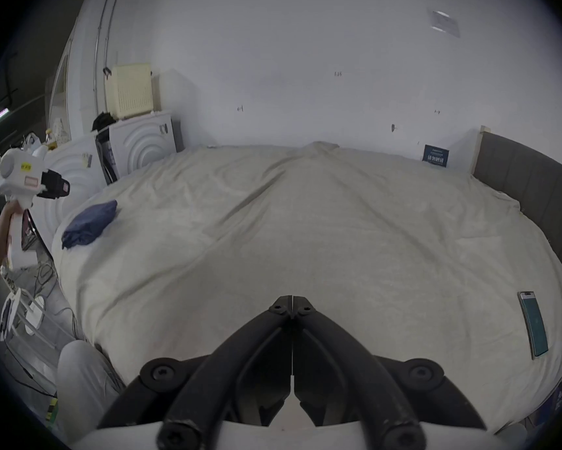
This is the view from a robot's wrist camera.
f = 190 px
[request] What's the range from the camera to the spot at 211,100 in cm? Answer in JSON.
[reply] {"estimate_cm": 111}
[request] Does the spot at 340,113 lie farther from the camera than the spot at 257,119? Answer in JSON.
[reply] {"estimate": false}
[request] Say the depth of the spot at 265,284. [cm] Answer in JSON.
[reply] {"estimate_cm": 28}
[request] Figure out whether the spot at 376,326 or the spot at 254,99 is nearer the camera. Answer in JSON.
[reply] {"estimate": "spot at 376,326"}
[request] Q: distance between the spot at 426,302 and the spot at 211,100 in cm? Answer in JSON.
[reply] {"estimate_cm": 156}
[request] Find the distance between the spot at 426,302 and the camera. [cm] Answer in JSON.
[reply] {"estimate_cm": 22}
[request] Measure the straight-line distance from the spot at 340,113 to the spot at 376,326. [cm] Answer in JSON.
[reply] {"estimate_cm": 107}
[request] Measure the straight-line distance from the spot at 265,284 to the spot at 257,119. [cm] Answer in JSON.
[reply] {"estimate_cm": 114}
